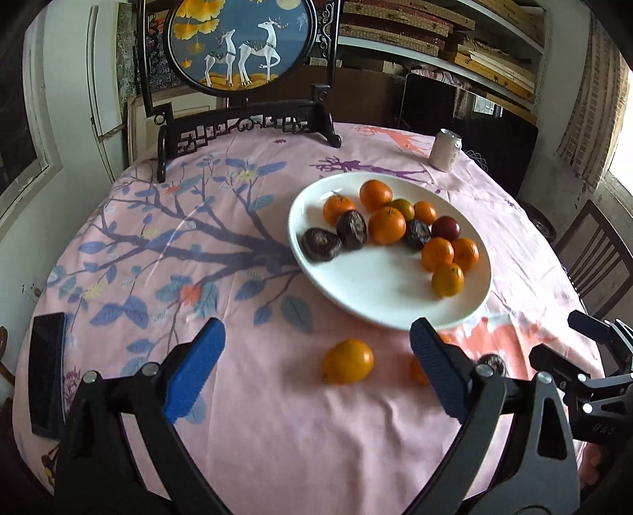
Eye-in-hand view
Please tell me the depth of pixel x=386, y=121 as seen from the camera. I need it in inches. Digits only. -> 41.9
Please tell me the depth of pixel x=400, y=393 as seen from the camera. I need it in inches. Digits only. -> 6.8
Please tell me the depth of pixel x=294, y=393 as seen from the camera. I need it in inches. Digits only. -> 6.7
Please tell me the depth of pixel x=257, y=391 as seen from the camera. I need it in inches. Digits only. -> 6.6
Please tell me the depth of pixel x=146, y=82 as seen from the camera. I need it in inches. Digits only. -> 11.1
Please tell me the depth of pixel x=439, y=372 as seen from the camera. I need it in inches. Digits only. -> 3.2
